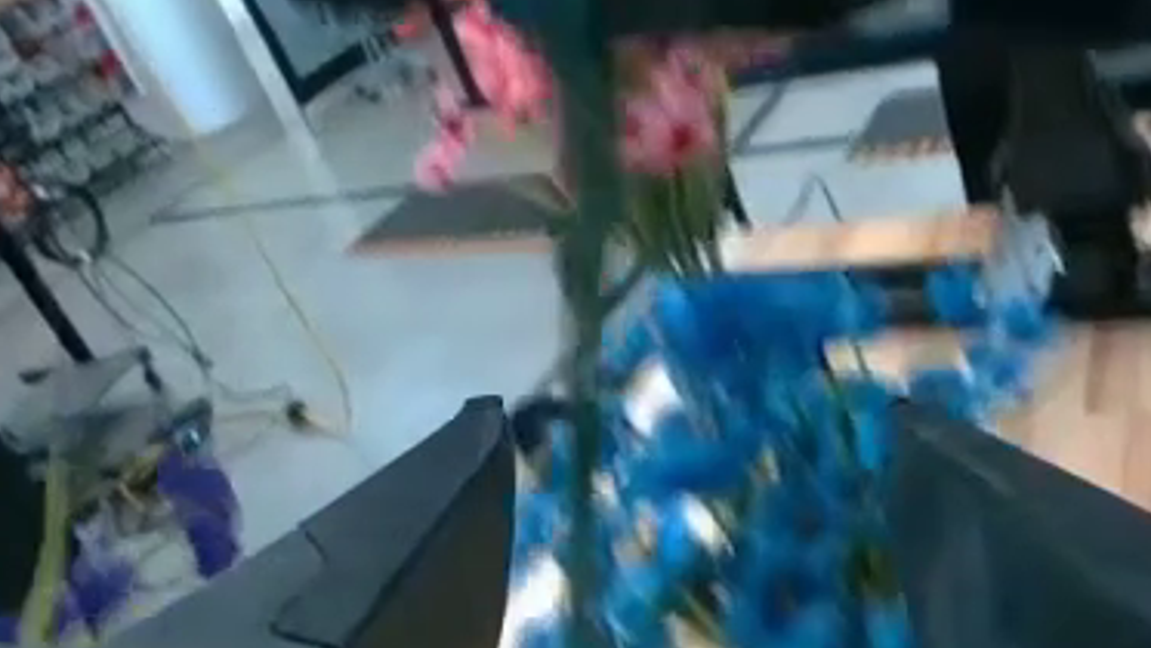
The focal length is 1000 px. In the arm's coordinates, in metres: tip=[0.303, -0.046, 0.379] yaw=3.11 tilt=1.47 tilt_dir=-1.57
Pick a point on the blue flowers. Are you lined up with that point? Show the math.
Blue flowers: at (803, 445)
Where the gripper would land if lowered straight down: below the picture
Offset right in the picture ~ 0.013 m
Offset up in the picture ~ 0.133 m
Picture right, in the arm's axes = (cos(yaw), sin(yaw)) = (cos(3.11), sin(3.11)) = (-1.000, 0.032)
Picture up, in the arm's axes = (-sin(yaw), cos(yaw)) = (-0.032, -1.000)
Move = offset right * picture right + offset up * picture up = 0.013 * (-1.000, 0.032) + 0.133 * (-0.032, -1.000) = (-0.017, -0.133) m
Goal = tip + move = (0.303, -0.046) + (-0.017, -0.133) = (0.286, -0.179) m
Distance to move = sqrt((-0.017)**2 + (-0.133)**2) = 0.134 m
Lined up (within 0.02 m)? 0.134 >= 0.02, so no
